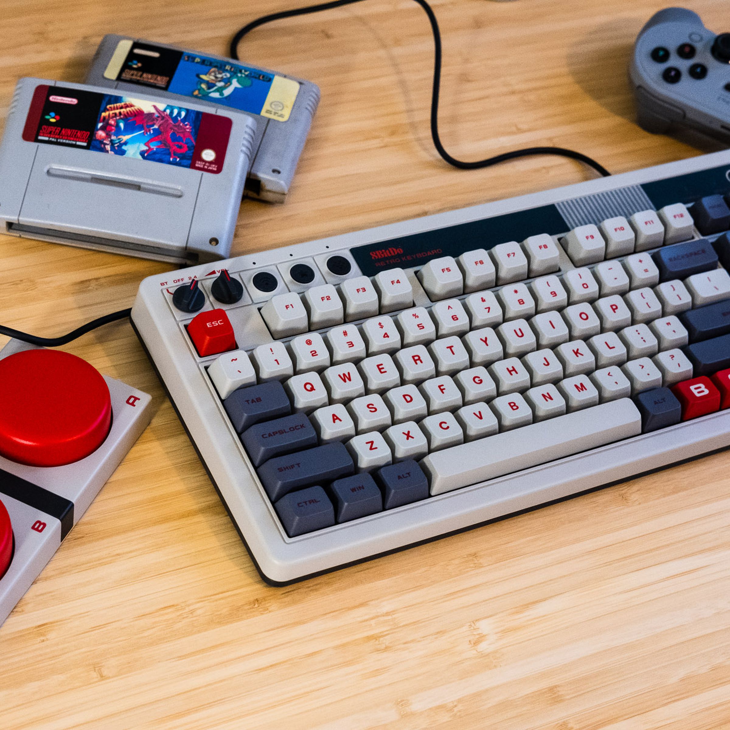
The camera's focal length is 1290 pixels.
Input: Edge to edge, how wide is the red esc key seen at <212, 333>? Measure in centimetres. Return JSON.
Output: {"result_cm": 2.0}
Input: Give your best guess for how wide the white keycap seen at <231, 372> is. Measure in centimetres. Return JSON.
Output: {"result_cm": 1.7}
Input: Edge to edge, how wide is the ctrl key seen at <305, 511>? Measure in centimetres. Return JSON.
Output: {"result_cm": 2.4}
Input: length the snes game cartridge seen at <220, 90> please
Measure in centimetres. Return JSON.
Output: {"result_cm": 12.1}
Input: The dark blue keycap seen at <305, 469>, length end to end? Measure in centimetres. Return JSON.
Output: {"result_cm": 4.1}
